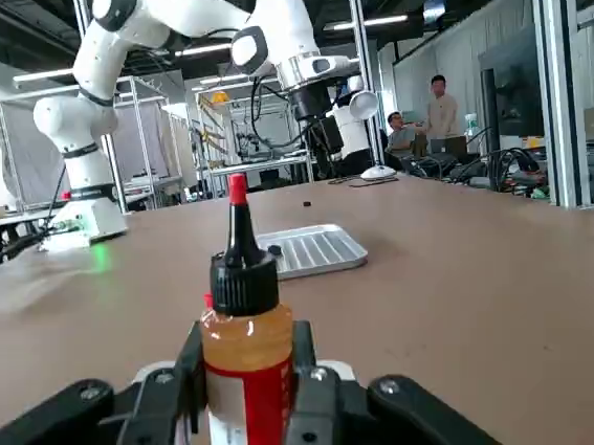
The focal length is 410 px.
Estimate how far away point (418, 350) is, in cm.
31.2
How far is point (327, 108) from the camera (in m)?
0.639
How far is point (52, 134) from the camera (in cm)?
104.3
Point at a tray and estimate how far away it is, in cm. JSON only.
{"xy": [319, 248], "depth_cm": 64.4}
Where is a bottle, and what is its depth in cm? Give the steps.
Location: (246, 329)
Edges: (209, 309), (289, 309)
Size in pixels = 289 - 209 = 80 px
Actual size ~ 2.6 cm
Distance = focal length * actual size / size in pixels = 410 * 2.6 / 80 = 13.3 cm
